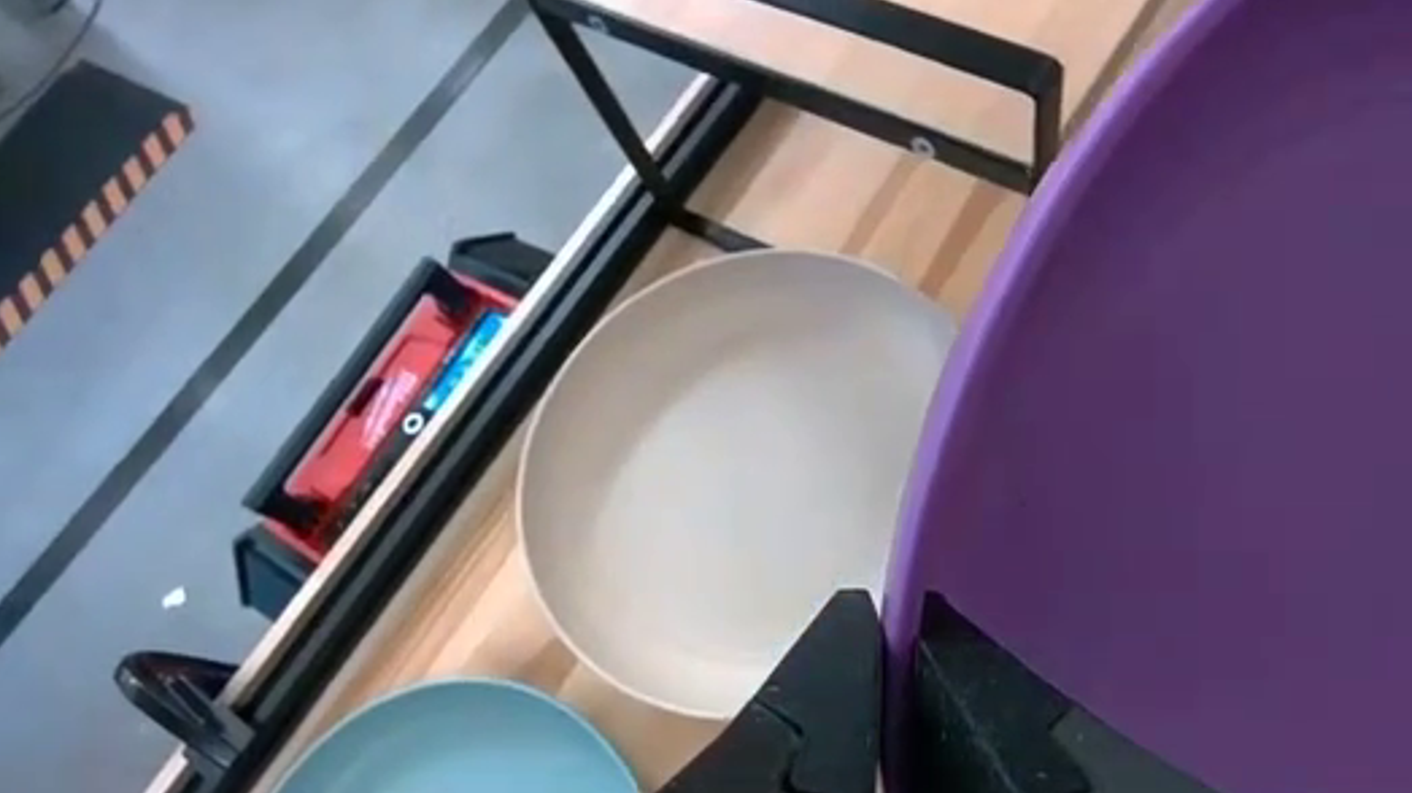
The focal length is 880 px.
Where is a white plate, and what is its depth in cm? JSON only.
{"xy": [722, 435], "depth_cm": 38.9}
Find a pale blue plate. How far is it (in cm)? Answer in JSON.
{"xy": [465, 743], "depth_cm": 35.1}
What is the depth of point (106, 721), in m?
1.437
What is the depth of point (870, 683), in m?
0.079
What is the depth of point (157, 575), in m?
1.522
